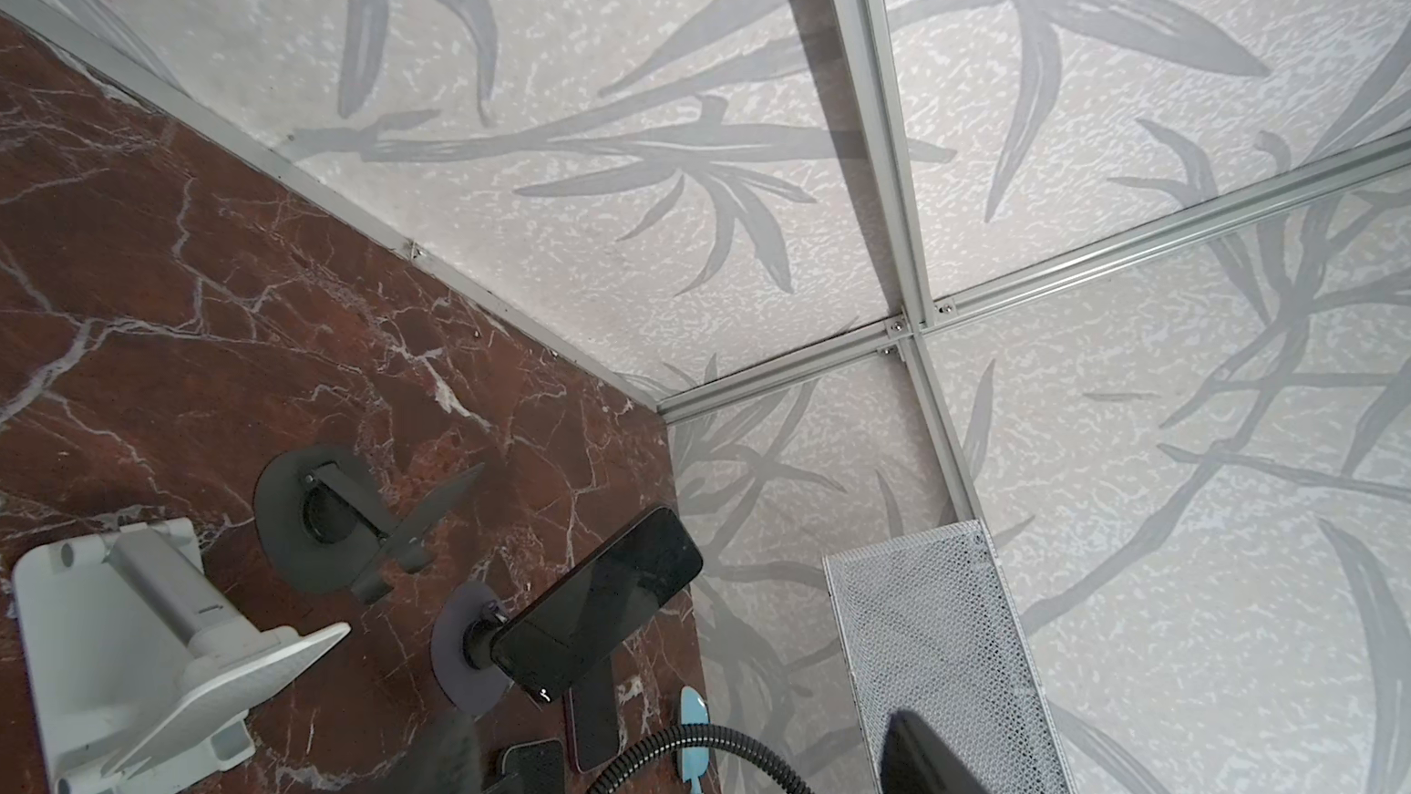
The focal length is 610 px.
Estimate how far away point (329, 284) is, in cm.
42.5
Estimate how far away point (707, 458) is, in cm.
92.9
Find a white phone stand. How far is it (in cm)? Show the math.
Position in the image: (152, 669)
Opposite edges: (164, 521), (211, 774)
Size in the image = sqrt((211 - 164)^2 + (774 - 521)^2) = 257 px
Actual size: about 10.8 cm
Depth = focal length * actual size / size in the image = 610 * 10.8 / 257 = 25.6 cm
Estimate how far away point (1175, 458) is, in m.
0.684
